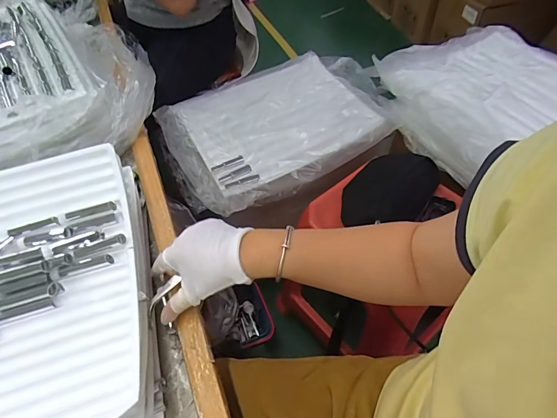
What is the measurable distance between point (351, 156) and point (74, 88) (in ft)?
1.862

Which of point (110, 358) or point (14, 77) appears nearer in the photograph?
point (110, 358)

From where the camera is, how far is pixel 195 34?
100.5 cm

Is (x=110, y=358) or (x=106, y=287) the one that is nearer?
(x=110, y=358)

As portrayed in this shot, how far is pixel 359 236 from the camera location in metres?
0.404

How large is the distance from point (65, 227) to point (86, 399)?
19.1 cm

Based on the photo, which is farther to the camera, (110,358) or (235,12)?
(235,12)

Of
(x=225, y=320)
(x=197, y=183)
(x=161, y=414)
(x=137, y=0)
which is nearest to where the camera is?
(x=161, y=414)

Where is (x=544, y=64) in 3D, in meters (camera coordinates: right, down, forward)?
(0.606, -0.330, 0.874)

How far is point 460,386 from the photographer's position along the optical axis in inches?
10.21

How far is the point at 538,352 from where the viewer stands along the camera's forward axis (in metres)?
0.205

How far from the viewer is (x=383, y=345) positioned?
896 mm

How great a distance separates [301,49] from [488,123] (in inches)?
84.38

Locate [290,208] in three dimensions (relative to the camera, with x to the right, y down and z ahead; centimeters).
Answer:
(2.9, -0.3, 97.4)

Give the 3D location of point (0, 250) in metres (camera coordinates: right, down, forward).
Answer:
(-0.313, 0.046, 0.398)

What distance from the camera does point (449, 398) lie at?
0.888 feet

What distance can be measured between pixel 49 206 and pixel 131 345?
21.6 cm

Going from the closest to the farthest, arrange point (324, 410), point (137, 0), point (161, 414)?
point (161, 414)
point (324, 410)
point (137, 0)

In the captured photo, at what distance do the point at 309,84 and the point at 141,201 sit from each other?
609 millimetres

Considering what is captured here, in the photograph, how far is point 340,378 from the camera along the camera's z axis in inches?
19.24

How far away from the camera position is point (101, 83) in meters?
0.599

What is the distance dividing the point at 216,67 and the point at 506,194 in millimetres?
1017

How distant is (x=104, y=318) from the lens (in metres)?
0.359
